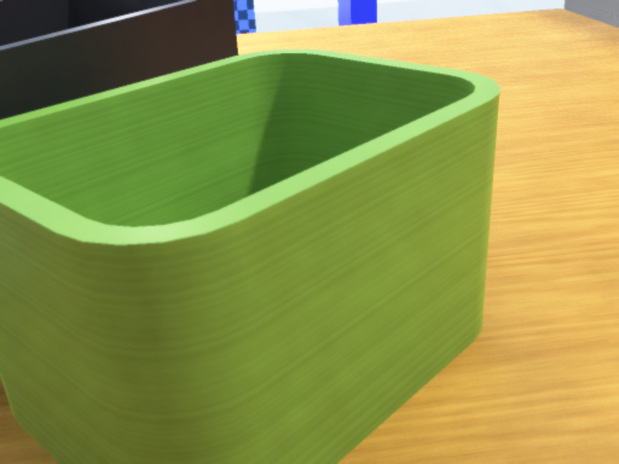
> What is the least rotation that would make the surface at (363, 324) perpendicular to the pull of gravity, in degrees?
90
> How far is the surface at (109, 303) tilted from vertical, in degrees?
0
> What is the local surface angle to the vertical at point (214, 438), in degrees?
0
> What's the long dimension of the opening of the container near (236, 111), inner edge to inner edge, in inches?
5.5
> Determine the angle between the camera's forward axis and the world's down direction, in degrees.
63
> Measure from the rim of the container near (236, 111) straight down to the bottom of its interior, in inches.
3.2
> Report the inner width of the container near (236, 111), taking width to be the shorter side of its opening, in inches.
3.9
